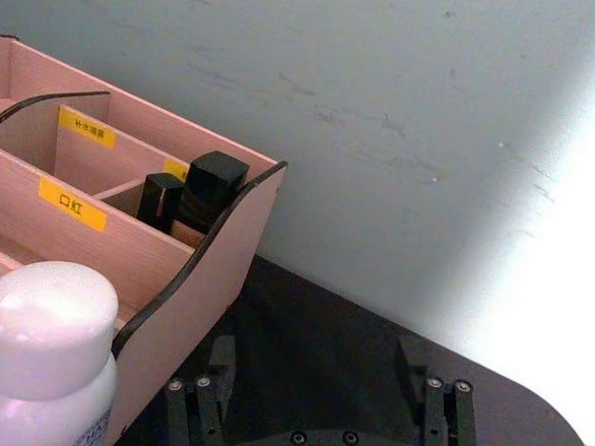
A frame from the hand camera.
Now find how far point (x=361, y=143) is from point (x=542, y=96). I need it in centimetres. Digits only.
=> 15.7
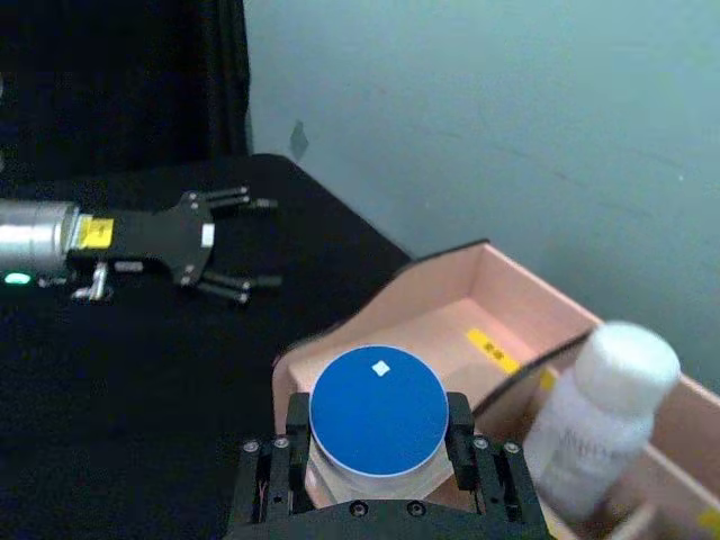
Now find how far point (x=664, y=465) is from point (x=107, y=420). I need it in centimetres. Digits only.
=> 37.8
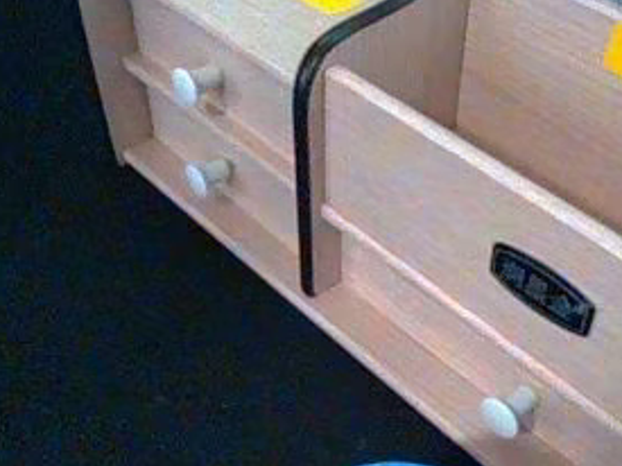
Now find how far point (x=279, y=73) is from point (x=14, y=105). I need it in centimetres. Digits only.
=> 18.0
